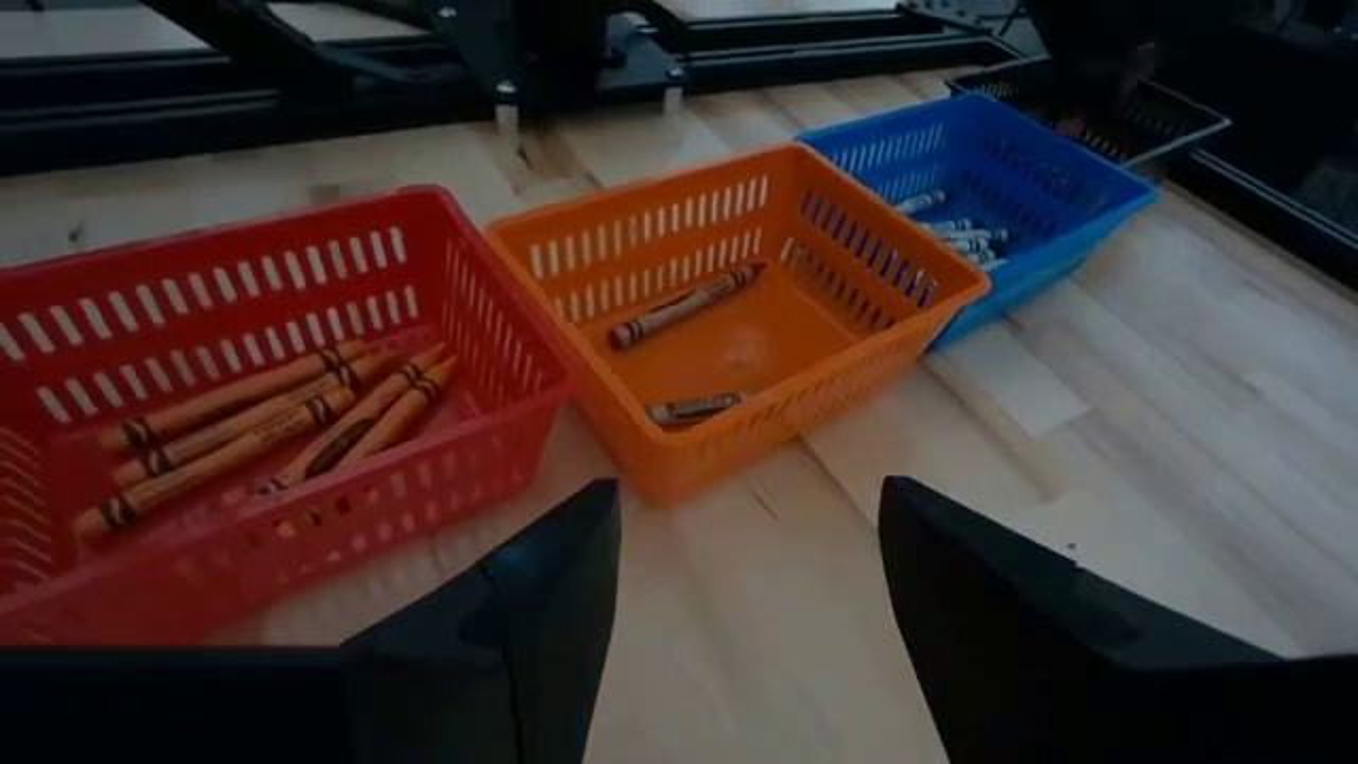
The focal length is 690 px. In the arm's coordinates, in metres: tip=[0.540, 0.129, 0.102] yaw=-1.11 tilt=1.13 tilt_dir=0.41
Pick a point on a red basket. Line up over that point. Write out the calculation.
Red basket: pixel (138, 321)
Where the gripper would land: (679, 732)
Error right in the picture ≈ -0.177 m
Error up in the picture ≈ 0.100 m
Picture right, in the arm's axes = (cos(yaw), sin(yaw)) = (cos(-1.11), sin(-1.11)) = (0.445, -0.896)
Picture up, in the arm's axes = (-sin(yaw), cos(yaw)) = (0.896, 0.445)
Move = error right × picture right + error up × picture up = -0.177 × (0.445, -0.896) + 0.100 × (0.896, 0.445) = (0.011, 0.203) m
New position = tip + move = (0.540, 0.129) + (0.011, 0.203) = (0.551, 0.332) m
Length of the move = √(0.011² + 0.203²) = 0.203 m
Already lined up (within 0.02 m)? 0.203 ≥ 0.02, so no
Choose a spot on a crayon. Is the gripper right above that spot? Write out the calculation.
Crayon: pixel (143, 431)
Where the gripper would land: (679, 732)
Error right in the picture ≈ -0.175 m
Error up in the picture ≈ 0.077 m
Picture right, in the arm's axes = (cos(yaw), sin(yaw)) = (cos(-1.11), sin(-1.11)) = (0.445, -0.896)
Picture up, in the arm's axes = (-sin(yaw), cos(yaw)) = (0.896, 0.445)
Move = error right × picture right + error up × picture up = -0.175 × (0.445, -0.896) + 0.077 × (0.896, 0.445) = (-0.009, 0.191) m
New position = tip + move = (0.540, 0.129) + (-0.009, 0.191) = (0.531, 0.320) m
Length of the move = √((-0.009)² + 0.191²) = 0.191 m
Lined up (within 0.02 m)? 0.191 ≥ 0.02, so no
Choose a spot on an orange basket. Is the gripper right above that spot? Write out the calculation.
Orange basket: pixel (822, 330)
Where the gripper would land: (679, 732)
Error right in the picture ≈ 0.062 m
Error up in the picture ≈ 0.172 m
Picture right, in the arm's axes = (cos(yaw), sin(yaw)) = (cos(-1.11), sin(-1.11)) = (0.445, -0.896)
Picture up, in the arm's axes = (-sin(yaw), cos(yaw)) = (0.896, 0.445)
Move = error right × picture right + error up × picture up = 0.062 × (0.445, -0.896) + 0.172 × (0.896, 0.445) = (0.182, 0.021) m
New position = tip + move = (0.540, 0.129) + (0.182, 0.021) = (0.722, 0.150) m
Length of the move = √(0.182² + 0.021²) = 0.183 m
Lined up (within 0.02 m)? 0.183 ≥ 0.02, so no
